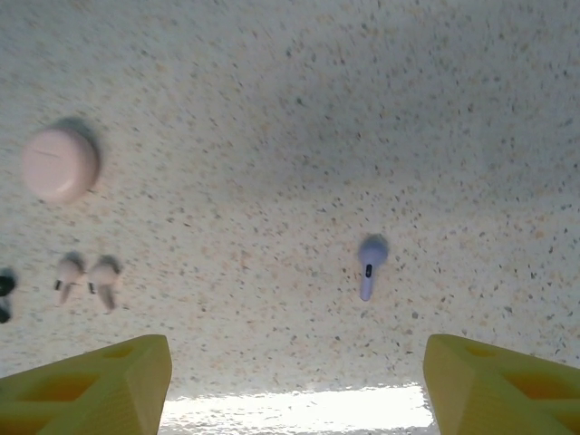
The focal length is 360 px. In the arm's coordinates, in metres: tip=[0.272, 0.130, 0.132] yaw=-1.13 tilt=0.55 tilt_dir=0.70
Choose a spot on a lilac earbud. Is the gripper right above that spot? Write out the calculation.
Lilac earbud: pixel (373, 253)
Going straight down, the gripper lands at: (327, 294)
Error right in the image ≈ 0.028 m
Error up in the image ≈ 0.023 m
Image right, in the arm's axes = (cos(yaw), sin(yaw)) = (cos(-1.13), sin(-1.13)) = (0.427, -0.904)
Image up, in the arm's axes = (-sin(yaw), cos(yaw)) = (0.904, 0.427)
Move = error right × image right + error up × image up = 0.028 × (0.427, -0.904) + 0.023 × (0.904, 0.427) = (0.033, -0.015) m
New position = tip + move = (0.272, 0.130) + (0.033, -0.015) = (0.305, 0.115) m
Distance to move = √(0.033² + (-0.015)²) = 0.036 m
Lined up (within 0.02 m)? 0.036 ≥ 0.02, so no
